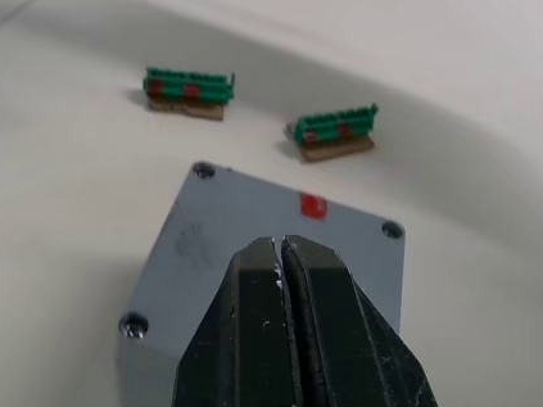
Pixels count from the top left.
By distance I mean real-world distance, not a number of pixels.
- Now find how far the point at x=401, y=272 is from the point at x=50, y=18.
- Straight-line distance, the point at x=50, y=18 to the point at x=401, y=272: 287 millimeters.
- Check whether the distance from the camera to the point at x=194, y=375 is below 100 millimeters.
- Yes.
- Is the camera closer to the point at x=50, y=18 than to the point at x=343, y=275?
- No.
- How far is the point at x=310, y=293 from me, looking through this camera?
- The distance between the camera and the point at x=310, y=293 comes out to 71 millimeters.
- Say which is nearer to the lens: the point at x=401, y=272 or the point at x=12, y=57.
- Of the point at x=401, y=272 and the point at x=12, y=57, the camera is closer to the point at x=401, y=272.
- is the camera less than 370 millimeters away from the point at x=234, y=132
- Yes.
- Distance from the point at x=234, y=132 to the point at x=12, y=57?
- The point at x=12, y=57 and the point at x=234, y=132 are 144 millimeters apart.
